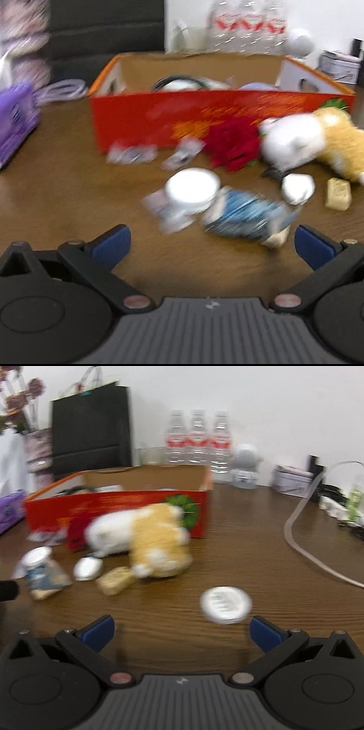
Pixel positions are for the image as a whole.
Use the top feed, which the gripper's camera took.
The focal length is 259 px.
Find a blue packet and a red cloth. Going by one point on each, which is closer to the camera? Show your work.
Blue packet: pixel (246, 215), depth ≈ 18.4 cm
Red cloth: pixel (232, 143), depth ≈ 25.6 cm
Comparison: 18.4 < 25.6
Closer: blue packet
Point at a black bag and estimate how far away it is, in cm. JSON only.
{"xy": [107, 1], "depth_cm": 41.0}
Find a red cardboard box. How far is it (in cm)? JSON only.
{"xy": [180, 118], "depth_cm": 26.8}
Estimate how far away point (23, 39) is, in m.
0.39
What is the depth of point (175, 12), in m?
0.55
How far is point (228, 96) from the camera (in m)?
0.26
